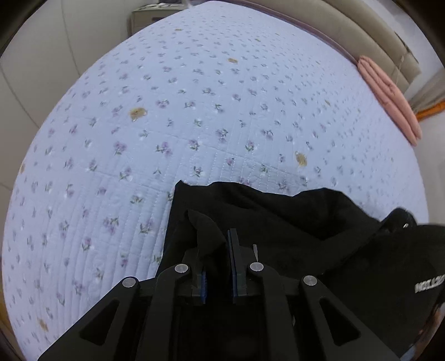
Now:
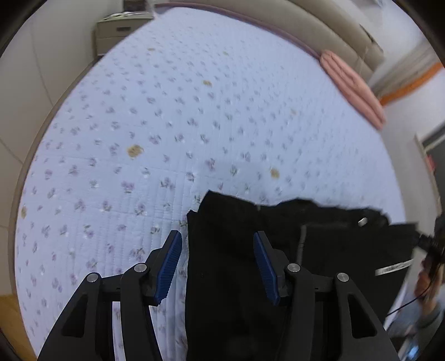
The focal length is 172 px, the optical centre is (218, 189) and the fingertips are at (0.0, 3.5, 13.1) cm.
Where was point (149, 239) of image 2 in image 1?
[127, 209]
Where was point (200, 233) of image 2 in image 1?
[189, 214]
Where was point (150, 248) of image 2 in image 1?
[127, 220]
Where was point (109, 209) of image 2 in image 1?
[94, 169]
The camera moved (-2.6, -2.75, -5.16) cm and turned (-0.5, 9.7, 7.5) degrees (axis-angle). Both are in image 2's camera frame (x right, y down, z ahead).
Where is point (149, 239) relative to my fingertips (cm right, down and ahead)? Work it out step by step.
In image 1: (127, 209)
Lens distortion: large, but it has little effect on this depth
With the camera's turn undone = (127, 209) rotated by (0.5, -9.7, -7.5) degrees = (90, 225)
Shift in x = 90 - 149 = -59 px
Pixels from centre = 90 - 218 = -128 px
Depth = (focal length * move right - pixels from centre * move ahead) / shift = (172 * (-2.6) - (-128) * (-5.16)) / (-59) = (-447.2 - 660.48) / (-59) = -1107.68 / (-59) = 18.8 cm
Right of the camera ~ -8.3 cm
Down from the camera ~ 6.0 cm
Offset = (right, down, depth) - fingertips = (-8.3, 6.0, 18.8) - (0.0, 3.5, 13.1) = (-8.3, 2.5, 5.7) cm
Between the fingers? no
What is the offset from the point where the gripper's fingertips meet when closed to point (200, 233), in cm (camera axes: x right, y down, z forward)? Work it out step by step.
In image 1: (189, 214)
Lens distortion: small
With the camera's turn undone = (189, 214) rotated by (0.5, -9.7, -7.5) degrees = (162, 219)
Shift in x = 162 - 200 = -38 px
Pixels from centre = 162 - 218 = -56 px
Depth = (focal length * move right - pixels from centre * move ahead) / shift = (172 * (-2.6) - (-56) * (-5.16)) / (-38) = (-447.2 - 288.96) / (-38) = -736.16 / (-38) = 19.4 cm
Right of the camera ~ -2.1 cm
Down from the camera ~ 5.1 cm
Offset = (right, down, depth) - fingertips = (-2.1, 5.1, 19.4) - (0.0, 3.5, 13.1) = (-2.1, 1.6, 6.3) cm
Between the fingers? no
